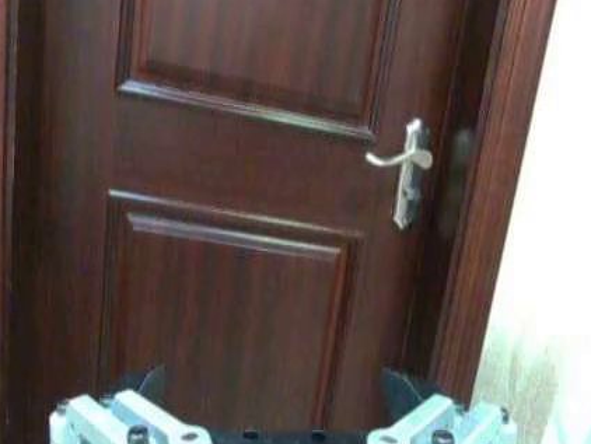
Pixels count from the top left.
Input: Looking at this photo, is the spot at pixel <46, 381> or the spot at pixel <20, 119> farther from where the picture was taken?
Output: The spot at pixel <46, 381>.
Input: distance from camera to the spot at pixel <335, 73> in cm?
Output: Approx. 73.9 cm.
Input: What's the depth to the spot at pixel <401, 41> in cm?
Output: Approx. 75.3 cm.
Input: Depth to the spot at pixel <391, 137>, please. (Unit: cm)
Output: Approx. 77.6 cm.
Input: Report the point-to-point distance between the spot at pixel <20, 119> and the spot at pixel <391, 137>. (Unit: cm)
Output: Approx. 56.2 cm.
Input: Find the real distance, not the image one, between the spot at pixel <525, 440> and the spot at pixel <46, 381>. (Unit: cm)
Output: Approx. 80.7 cm.
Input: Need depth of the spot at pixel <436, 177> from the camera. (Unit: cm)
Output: Approx. 78.5 cm.
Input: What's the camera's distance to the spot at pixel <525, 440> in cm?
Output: Approx. 80.3 cm.
